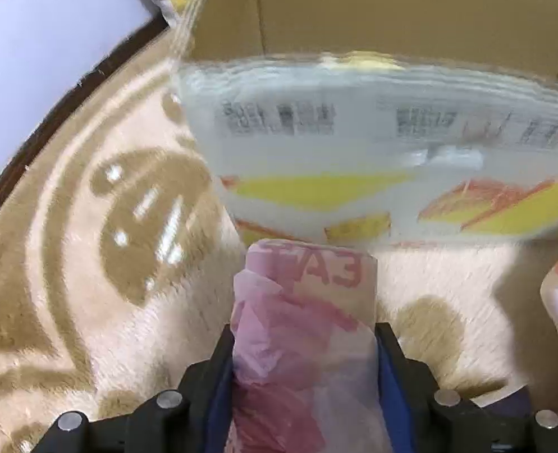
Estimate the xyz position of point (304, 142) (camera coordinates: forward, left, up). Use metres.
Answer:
(0.084, -0.006, 0.021)

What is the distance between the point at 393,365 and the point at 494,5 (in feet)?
0.723

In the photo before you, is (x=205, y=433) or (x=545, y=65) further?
(x=545, y=65)

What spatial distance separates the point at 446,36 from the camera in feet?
0.613

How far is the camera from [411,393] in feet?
0.248

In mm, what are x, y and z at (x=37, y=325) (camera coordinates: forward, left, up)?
(171, 152, -58)

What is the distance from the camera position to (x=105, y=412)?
0.136 m

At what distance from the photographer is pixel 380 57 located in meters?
0.212

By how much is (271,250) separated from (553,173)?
0.103 metres

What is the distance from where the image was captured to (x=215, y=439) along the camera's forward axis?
0.073 metres

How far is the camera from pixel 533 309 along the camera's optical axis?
146mm

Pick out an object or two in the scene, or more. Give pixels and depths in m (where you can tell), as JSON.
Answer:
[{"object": "pink plastic-wrapped roll", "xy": [306, 416], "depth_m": 0.087}, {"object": "cardboard box", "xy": [424, 174], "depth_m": 0.096}, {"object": "pale wall", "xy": [3, 18]}, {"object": "beige rug", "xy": [49, 282], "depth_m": 0.183}]

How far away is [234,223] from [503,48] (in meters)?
0.224

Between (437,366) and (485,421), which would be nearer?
(485,421)

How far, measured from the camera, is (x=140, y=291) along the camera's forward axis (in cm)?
17.8

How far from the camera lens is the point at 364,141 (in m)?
0.082

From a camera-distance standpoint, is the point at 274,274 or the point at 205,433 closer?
the point at 205,433

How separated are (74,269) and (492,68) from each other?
0.320 m
